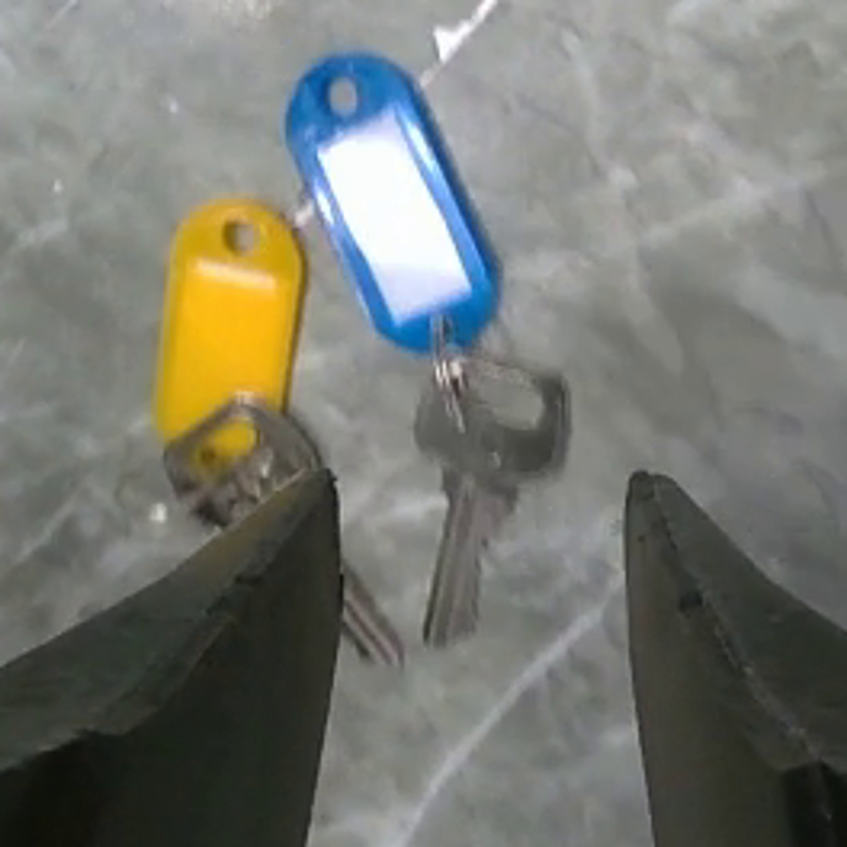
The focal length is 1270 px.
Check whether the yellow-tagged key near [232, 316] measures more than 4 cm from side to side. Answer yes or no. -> no
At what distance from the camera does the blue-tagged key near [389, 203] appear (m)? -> 0.197
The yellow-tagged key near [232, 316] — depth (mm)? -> 205
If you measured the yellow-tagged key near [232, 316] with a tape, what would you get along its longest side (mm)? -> 35
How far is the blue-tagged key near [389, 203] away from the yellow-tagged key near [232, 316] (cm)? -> 3.3
